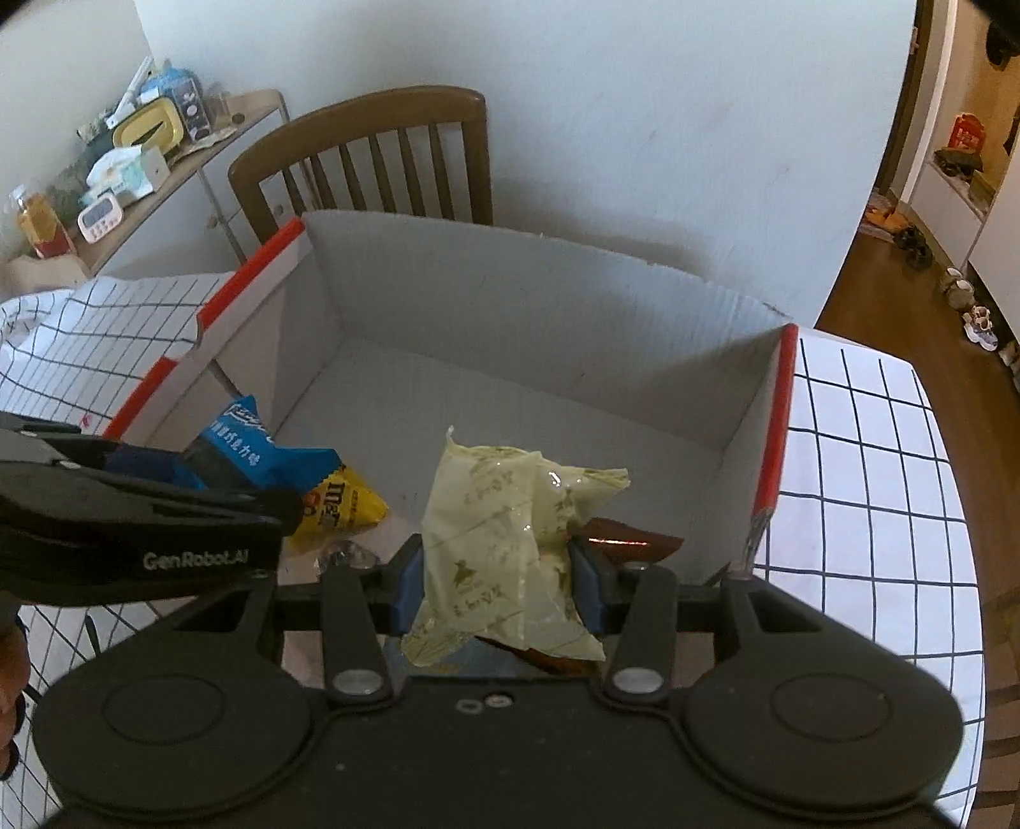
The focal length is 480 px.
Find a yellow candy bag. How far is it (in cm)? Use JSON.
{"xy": [342, 504], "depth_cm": 23.4}
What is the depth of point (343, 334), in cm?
32.4
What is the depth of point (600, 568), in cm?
10.6
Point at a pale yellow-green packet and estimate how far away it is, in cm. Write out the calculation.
Position in the image: (504, 549)
Edges: (503, 644), (536, 451)
Apparent size = sqrt((536 - 503)**2 + (644 - 451)**2) = 196 px
Physical size ~ 5.5 cm
Depth = focal length * physical size / apparent size = 480 * 5.5 / 196 = 13.5 cm
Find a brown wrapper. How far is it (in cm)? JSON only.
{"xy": [628, 539], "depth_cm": 18.8}
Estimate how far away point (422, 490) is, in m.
0.26
